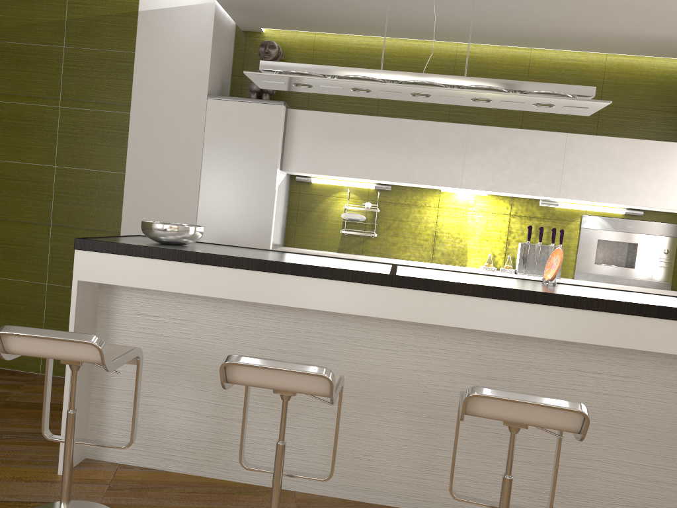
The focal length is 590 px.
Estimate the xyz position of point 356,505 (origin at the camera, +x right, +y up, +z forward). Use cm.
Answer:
(9, -120, 281)

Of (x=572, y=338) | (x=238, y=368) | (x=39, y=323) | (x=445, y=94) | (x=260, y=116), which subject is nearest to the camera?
(x=238, y=368)

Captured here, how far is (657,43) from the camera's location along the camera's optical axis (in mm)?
3734

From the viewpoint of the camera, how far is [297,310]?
2.83 m

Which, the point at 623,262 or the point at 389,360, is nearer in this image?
the point at 389,360

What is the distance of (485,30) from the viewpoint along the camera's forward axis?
3827 millimetres

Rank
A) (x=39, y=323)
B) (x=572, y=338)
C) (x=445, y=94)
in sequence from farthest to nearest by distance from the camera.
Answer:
(x=39, y=323) > (x=445, y=94) > (x=572, y=338)

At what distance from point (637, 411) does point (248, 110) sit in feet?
9.50

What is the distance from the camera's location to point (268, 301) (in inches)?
104

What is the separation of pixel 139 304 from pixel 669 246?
3553 mm

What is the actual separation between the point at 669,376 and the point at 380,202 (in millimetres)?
2280

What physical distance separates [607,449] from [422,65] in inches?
112

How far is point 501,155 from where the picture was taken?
3920mm

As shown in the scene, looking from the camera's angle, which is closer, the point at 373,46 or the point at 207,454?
the point at 207,454

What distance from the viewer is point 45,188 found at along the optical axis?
415 centimetres

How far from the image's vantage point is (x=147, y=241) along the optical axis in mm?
3041

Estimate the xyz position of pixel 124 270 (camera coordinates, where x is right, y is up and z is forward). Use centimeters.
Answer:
(-99, -7, 270)

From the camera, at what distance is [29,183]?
416 cm

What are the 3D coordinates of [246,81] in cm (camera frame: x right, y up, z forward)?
(-70, 130, 442)

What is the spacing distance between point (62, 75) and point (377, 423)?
3214 mm

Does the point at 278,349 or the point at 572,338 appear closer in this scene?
the point at 572,338

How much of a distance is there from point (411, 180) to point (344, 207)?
1.90ft

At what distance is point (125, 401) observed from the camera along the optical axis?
295cm
